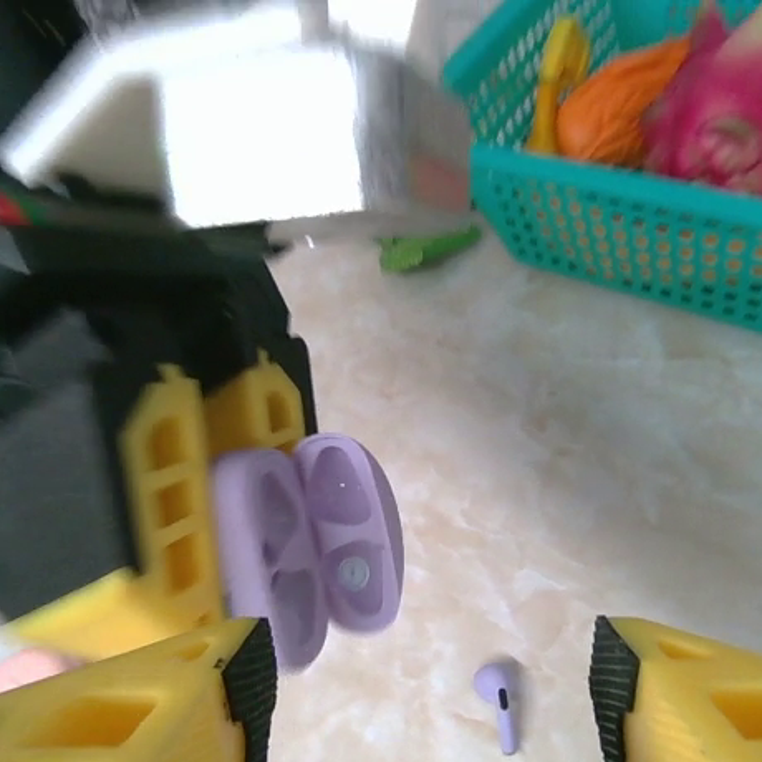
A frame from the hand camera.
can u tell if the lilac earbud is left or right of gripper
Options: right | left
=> right
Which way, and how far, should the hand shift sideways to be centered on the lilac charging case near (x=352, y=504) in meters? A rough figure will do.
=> left 0.02 metres
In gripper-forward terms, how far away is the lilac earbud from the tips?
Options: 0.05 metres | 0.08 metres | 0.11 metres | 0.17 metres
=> 0.11 metres
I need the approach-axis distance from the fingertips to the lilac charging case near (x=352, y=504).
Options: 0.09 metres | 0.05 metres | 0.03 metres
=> 0.05 metres
